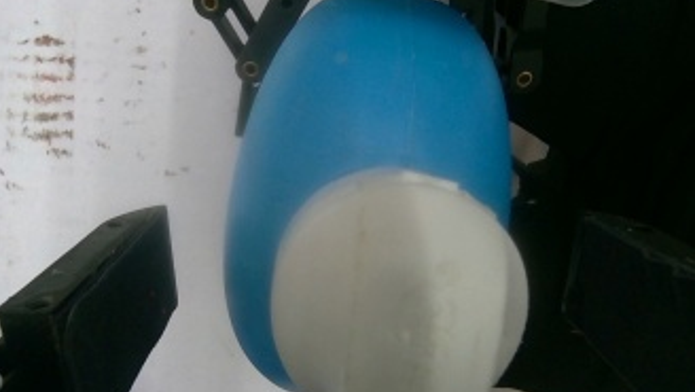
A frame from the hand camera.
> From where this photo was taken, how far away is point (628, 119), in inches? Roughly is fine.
17 inches
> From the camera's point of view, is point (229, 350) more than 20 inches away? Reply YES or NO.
NO
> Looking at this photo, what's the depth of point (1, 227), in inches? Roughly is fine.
11 inches
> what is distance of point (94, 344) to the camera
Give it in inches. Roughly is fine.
3 inches
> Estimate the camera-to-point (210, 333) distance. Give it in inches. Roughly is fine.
12 inches
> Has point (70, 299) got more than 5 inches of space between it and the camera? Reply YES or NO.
NO
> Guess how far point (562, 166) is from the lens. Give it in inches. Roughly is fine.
19 inches
